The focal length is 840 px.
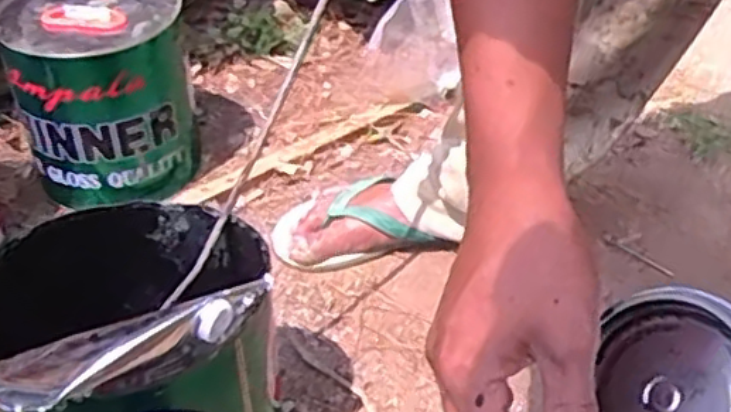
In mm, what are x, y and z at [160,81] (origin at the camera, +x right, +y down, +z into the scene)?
(-209, -126, 845)

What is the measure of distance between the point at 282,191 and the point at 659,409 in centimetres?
58.1

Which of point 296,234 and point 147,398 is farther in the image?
point 296,234

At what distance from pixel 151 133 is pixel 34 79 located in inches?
4.94

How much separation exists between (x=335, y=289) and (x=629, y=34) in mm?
356

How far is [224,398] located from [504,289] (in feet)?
0.724

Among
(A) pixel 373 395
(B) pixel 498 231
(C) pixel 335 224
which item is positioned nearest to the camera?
(B) pixel 498 231

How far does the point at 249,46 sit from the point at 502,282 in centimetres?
83.5

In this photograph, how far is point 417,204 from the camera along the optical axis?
2.688ft

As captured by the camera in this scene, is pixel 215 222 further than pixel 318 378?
No

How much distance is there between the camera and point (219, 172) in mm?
946

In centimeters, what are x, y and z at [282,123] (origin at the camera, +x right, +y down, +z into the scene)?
(-10.3, -10.0, 102.6)

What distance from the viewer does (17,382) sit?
0.405 metres

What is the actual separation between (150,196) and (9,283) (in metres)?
0.349

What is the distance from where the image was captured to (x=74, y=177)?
86.9 cm

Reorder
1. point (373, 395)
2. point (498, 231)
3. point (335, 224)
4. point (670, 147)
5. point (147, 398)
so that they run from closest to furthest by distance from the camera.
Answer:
point (498, 231), point (147, 398), point (373, 395), point (335, 224), point (670, 147)

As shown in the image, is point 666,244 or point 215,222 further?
point 666,244

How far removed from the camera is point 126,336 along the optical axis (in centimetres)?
43.4

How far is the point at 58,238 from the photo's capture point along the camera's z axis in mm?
583

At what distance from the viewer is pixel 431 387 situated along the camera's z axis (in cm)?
71.0

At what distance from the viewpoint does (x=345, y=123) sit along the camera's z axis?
1.015 metres

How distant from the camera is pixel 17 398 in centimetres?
39.0

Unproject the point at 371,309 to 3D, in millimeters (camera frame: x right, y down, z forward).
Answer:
(5, 98, 792)
